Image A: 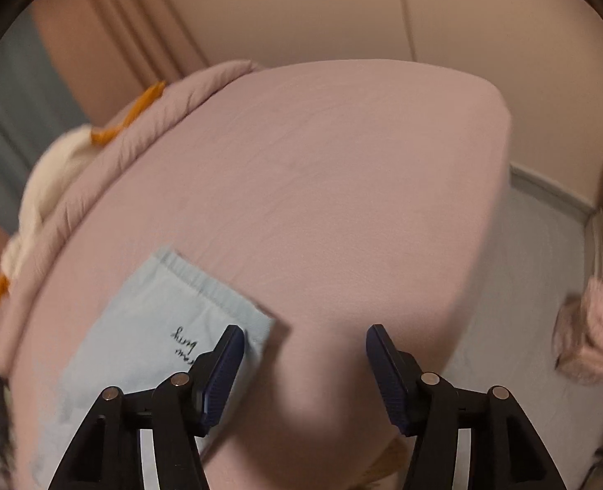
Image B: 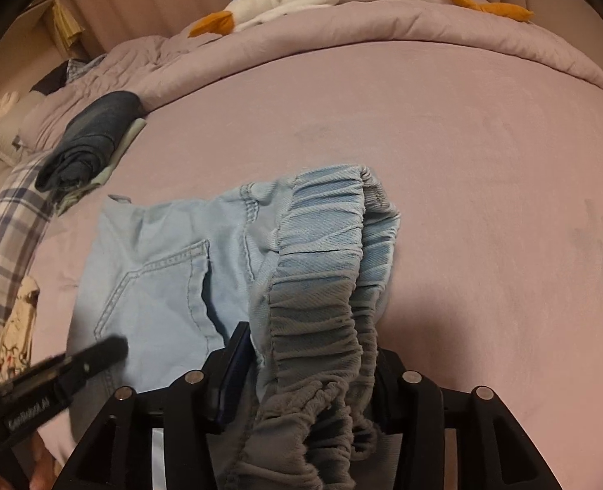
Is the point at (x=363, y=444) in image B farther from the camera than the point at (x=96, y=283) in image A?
no
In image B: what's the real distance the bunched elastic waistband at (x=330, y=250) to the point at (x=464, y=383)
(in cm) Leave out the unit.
9.4
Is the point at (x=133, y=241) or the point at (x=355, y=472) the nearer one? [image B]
point at (x=355, y=472)
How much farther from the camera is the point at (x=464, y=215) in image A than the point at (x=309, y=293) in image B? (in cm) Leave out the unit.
5.9
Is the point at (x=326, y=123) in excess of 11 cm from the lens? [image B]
yes
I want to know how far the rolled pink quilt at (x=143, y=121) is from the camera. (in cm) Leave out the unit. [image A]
50.8
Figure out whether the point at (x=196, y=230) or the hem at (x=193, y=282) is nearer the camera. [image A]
hem at (x=193, y=282)
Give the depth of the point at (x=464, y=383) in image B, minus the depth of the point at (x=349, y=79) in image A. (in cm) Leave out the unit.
-22.1
